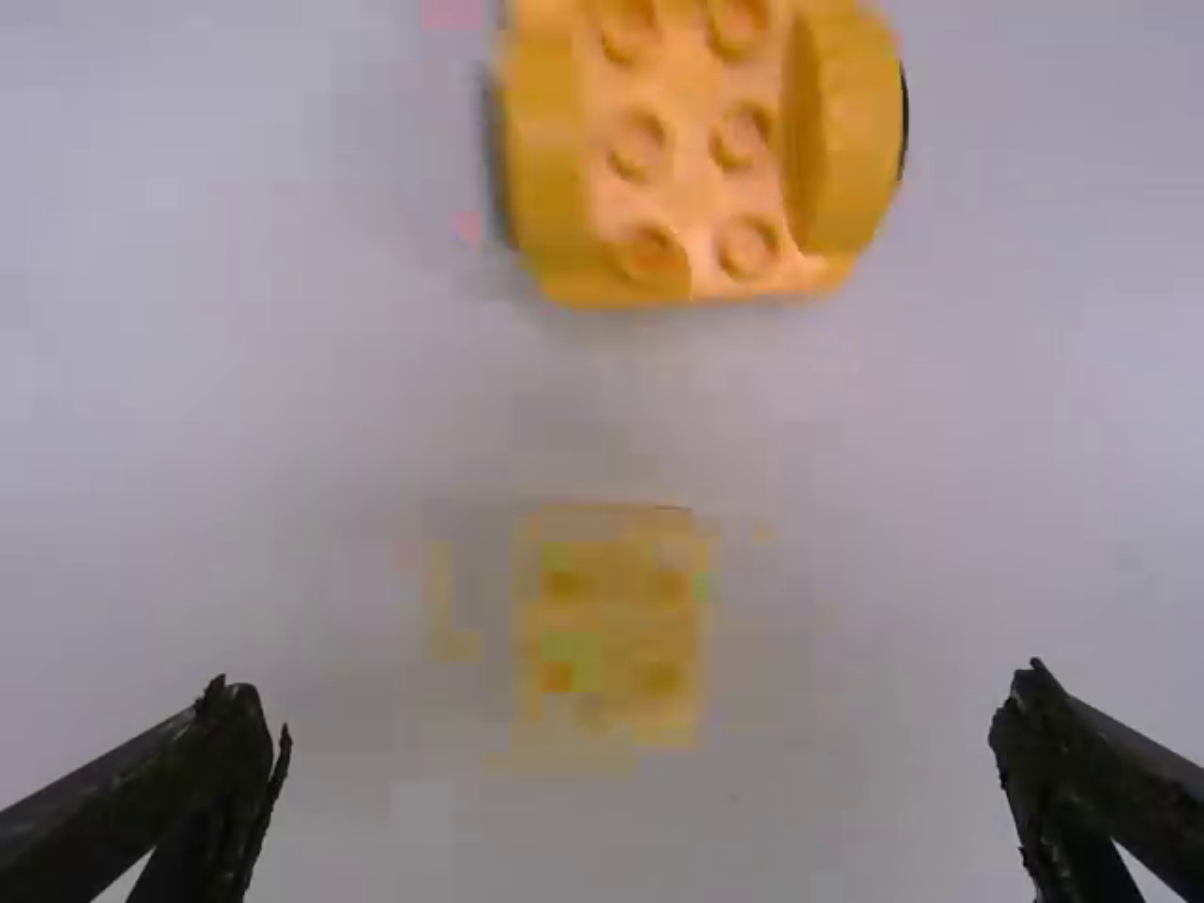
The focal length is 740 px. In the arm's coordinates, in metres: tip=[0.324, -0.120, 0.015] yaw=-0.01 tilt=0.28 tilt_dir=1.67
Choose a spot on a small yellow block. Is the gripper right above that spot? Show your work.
Small yellow block: pixel (612, 631)
Where the gripper would land: (627, 632)
Offset right in the image ≈ -0.002 m
Offset up in the image ≈ 0.000 m
Image right, in the arm's axes = (cos(yaw), sin(yaw)) = (cos(-0.01), sin(-0.01)) = (1.000, -0.010)
Image up, in the arm's axes = (-sin(yaw), cos(yaw)) = (0.010, 1.000)
Move = offset right × image right + offset up × image up = -0.002 × (1.000, -0.010) + 0.000 × (0.010, 1.000) = (-0.002, 0.000) m
Target = tip + move = (0.324, -0.120) + (-0.002, 0.000) = (0.322, -0.120) m
Length of the move = √((-0.002)² + 0.000²) = 0.002 m
Lined up (within 0.02 m)? 0.002 < 0.02, so yes
